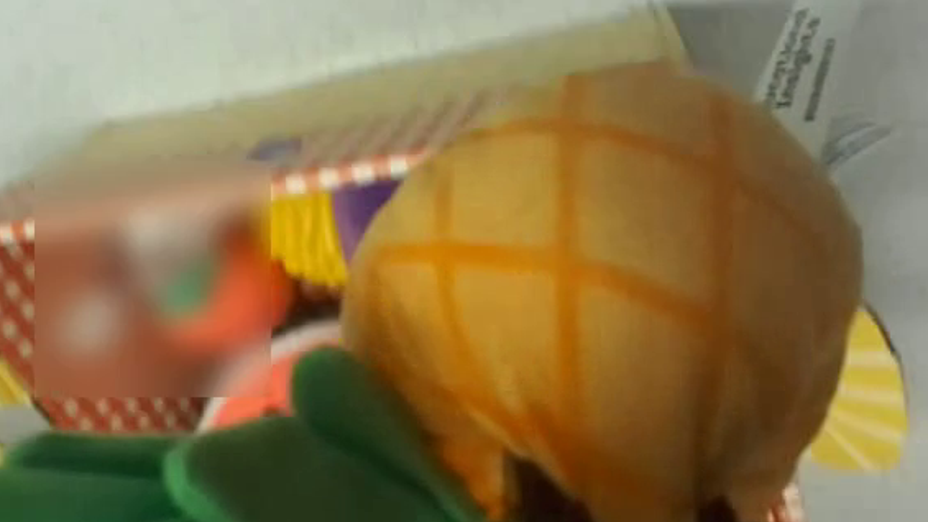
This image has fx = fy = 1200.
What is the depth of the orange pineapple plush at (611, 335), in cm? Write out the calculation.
Real size: about 6.4 cm
Edge pixels: (477, 497), (782, 130)
Size in the image = sqrt((782 - 477)^2 + (497 - 130)^2) = 477 px
Distance from the camera = focal length * real size / size in the image = 1200 * 6.4 / 477 = 16.1 cm
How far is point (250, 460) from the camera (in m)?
0.17
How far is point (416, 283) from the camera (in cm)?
16.2
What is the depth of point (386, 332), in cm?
16.9
